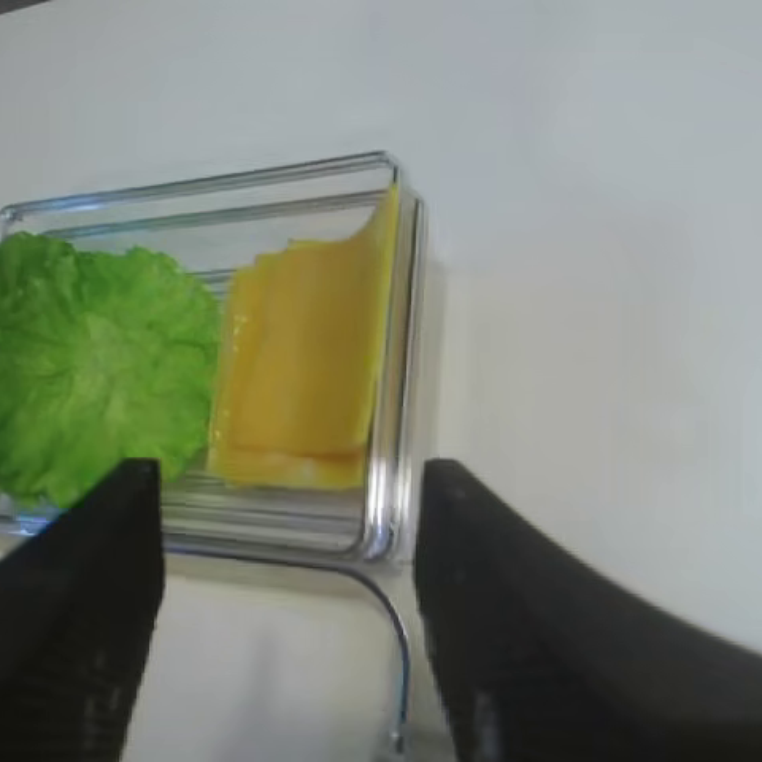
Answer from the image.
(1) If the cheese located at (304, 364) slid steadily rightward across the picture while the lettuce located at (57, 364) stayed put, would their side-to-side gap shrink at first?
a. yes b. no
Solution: b. no
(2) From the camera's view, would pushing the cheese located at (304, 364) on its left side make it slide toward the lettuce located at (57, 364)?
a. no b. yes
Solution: a. no
